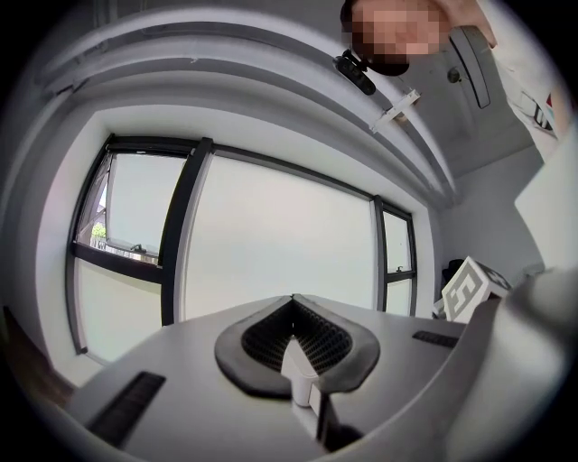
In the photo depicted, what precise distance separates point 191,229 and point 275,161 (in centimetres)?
73.6

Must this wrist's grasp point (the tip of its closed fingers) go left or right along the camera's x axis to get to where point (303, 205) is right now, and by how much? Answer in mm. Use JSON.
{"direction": "right", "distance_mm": 95}

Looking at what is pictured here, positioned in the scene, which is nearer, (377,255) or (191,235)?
(191,235)

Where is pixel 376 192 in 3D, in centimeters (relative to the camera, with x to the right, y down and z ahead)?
(90.3, -39.2, 127.1)

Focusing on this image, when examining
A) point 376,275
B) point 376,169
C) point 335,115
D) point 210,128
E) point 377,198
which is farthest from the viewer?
point 377,198

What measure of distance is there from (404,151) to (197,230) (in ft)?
5.569

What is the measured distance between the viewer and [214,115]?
0.568 meters

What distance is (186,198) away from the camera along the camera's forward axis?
0.643 m

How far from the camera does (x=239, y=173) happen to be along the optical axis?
87.5cm

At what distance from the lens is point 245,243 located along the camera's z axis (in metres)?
0.803

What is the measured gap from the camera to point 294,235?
0.939 meters

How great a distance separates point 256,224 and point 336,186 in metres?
0.794

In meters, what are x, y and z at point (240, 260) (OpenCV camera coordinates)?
(-0.295, 0.182, 0.773)

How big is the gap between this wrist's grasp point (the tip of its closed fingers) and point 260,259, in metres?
0.746

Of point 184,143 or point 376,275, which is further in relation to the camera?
point 376,275

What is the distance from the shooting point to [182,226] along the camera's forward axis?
0.621 metres

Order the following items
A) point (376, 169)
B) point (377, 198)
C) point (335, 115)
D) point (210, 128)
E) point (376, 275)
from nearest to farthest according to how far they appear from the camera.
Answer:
point (210, 128) → point (335, 115) → point (376, 169) → point (376, 275) → point (377, 198)

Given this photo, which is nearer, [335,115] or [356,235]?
[335,115]

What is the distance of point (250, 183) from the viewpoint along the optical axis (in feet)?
2.932

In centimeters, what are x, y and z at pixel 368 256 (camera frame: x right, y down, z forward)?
(75.8, 26.0, 119.6)

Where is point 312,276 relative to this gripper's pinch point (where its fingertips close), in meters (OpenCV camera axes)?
(0.146, 0.278, 0.818)

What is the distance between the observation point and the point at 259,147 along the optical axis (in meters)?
0.845

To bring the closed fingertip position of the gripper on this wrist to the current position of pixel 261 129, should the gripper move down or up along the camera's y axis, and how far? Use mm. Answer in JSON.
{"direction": "up", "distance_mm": 651}

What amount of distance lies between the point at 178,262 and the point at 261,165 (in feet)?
2.746

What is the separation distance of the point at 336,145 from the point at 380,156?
0.593 m

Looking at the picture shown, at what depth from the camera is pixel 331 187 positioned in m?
1.179

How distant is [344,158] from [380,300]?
1.288m
